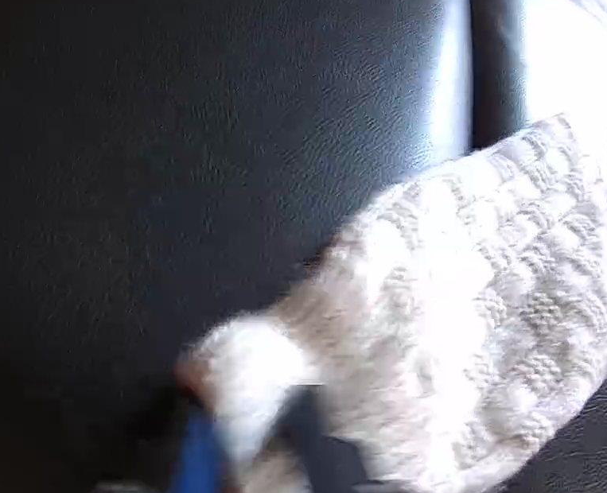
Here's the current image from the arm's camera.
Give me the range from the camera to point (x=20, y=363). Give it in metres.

around 0.13 m

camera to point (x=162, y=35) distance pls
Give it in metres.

around 0.21 m

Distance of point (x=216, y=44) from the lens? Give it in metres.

around 0.22 m

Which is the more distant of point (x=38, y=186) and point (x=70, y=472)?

point (x=38, y=186)

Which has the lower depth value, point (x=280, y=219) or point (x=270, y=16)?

point (x=280, y=219)

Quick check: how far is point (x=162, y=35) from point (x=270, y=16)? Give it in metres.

around 0.06 m

